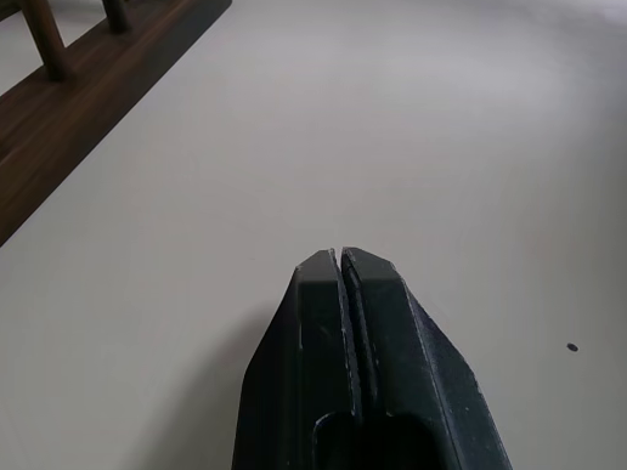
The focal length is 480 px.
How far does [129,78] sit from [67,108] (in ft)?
0.099

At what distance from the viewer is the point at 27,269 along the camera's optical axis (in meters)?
0.128

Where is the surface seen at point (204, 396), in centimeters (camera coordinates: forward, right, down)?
(10.5, -2.4, 3.6)

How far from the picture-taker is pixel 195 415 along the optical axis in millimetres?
102

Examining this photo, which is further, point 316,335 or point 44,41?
point 44,41

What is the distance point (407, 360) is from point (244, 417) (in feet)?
0.075

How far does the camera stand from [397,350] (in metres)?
0.066

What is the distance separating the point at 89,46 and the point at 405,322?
0.168 metres

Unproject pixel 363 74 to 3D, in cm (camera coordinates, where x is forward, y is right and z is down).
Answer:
(20.5, 2.2, -6.9)

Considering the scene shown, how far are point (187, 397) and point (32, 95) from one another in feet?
0.386

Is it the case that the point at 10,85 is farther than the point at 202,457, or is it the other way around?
the point at 10,85

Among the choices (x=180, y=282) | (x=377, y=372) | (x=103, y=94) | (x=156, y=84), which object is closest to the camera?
(x=377, y=372)

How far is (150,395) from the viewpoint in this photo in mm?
105

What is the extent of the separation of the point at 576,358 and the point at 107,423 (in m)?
0.109

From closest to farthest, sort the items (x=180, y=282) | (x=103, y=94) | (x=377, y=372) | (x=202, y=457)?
(x=377, y=372), (x=202, y=457), (x=180, y=282), (x=103, y=94)

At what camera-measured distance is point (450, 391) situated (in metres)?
0.064

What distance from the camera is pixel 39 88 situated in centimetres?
15.7

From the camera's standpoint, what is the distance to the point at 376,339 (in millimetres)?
67

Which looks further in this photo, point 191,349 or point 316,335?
point 191,349

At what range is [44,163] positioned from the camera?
0.144 m

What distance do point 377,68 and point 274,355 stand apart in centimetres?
17.0

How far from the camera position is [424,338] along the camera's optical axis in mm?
69

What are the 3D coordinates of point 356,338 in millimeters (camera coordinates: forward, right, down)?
(70, 6, 15)
